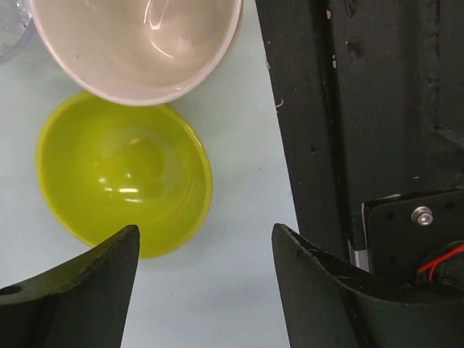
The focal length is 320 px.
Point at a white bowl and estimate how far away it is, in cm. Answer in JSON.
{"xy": [137, 52], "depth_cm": 19.9}
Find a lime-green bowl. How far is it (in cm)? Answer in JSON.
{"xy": [118, 165], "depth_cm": 23.4}
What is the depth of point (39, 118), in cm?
24.6
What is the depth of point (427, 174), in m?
0.223
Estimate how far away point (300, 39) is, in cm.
20.4
